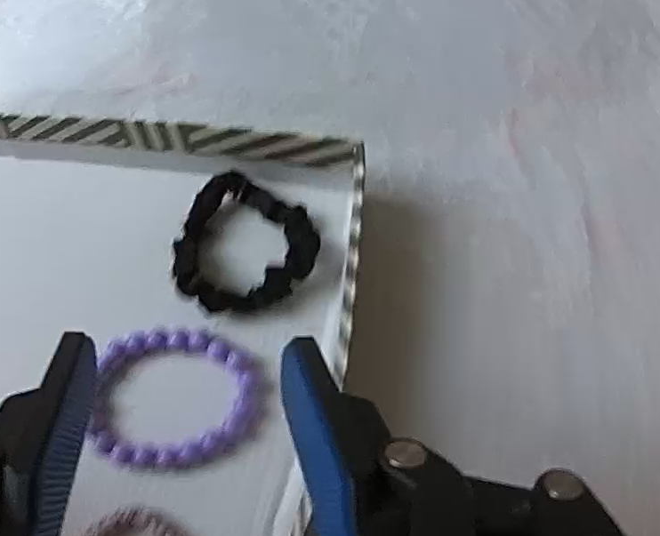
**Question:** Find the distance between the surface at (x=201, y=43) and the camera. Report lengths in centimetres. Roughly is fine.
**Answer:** approx. 25 cm

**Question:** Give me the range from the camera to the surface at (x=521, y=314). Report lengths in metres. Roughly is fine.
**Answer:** approx. 0.22 m

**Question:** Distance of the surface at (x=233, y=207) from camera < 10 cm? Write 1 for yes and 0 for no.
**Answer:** 0

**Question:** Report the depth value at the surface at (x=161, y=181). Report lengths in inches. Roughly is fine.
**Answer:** approx. 10 in

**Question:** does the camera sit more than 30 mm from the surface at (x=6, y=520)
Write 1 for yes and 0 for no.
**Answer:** 1

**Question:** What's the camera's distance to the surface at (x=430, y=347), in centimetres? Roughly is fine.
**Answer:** approx. 22 cm

